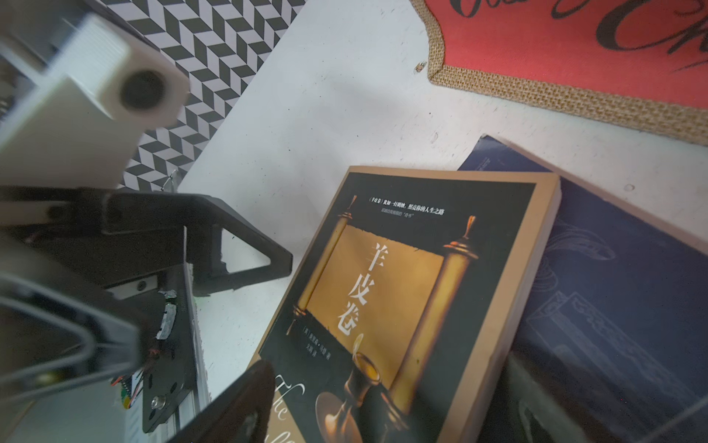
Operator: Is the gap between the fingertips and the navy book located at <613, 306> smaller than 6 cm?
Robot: no
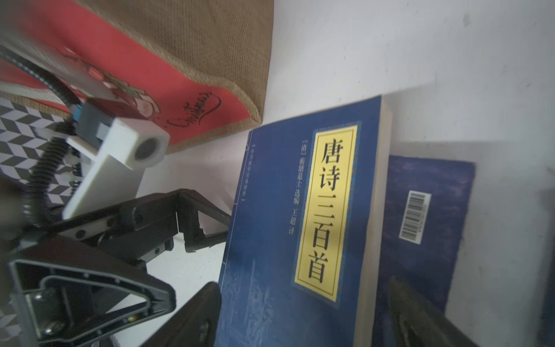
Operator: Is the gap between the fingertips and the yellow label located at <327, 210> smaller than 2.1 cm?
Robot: no
